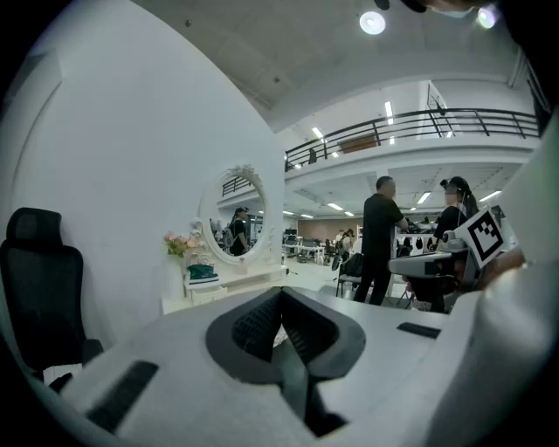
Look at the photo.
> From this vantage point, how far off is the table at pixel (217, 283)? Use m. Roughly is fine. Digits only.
0.63
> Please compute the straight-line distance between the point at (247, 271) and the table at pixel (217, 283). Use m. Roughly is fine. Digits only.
0.24
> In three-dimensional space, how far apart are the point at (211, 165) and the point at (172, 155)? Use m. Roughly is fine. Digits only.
0.24
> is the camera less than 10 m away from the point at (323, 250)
yes
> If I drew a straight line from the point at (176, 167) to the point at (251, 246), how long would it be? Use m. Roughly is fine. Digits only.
0.74
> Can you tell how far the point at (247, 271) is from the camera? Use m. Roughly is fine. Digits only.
0.84
